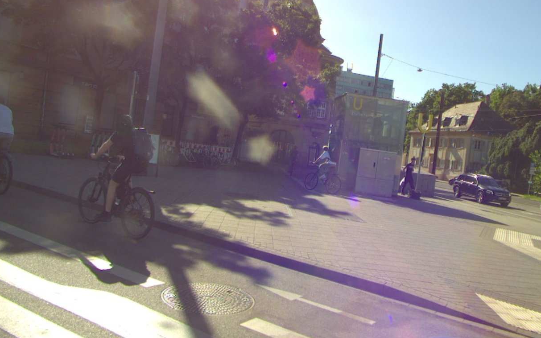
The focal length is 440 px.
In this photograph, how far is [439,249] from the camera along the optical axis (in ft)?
26.3

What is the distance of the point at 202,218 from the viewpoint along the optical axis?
8.31 meters

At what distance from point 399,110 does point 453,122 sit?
179 ft

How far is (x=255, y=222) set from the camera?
847 cm

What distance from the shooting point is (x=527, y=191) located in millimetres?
48460

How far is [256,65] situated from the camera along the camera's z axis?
91.7 ft

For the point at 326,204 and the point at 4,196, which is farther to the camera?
the point at 326,204

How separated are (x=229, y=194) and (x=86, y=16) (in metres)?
14.5

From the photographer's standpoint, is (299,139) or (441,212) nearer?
(441,212)

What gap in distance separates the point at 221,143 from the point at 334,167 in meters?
20.4

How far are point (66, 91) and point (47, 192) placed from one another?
810 inches

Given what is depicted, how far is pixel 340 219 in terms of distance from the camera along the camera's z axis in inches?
398

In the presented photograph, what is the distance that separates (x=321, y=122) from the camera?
161 feet

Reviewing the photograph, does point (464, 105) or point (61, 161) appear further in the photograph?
point (464, 105)

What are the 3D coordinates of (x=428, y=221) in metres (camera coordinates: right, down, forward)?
(4.30, 1.38, 11.65)

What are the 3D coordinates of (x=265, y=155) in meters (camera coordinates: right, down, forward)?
(-0.44, -1.30, 43.95)

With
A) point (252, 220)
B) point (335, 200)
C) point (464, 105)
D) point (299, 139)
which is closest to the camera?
point (252, 220)

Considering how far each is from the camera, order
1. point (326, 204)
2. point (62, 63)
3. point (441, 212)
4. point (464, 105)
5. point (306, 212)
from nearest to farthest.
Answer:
point (306, 212) → point (326, 204) → point (441, 212) → point (62, 63) → point (464, 105)

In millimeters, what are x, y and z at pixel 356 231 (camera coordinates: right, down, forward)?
(1736, 1215, 8804)

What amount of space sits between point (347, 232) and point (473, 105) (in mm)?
68533

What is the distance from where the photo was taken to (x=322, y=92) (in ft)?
106

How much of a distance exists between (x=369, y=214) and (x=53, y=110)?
22.3 m

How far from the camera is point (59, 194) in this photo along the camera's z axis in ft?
30.5
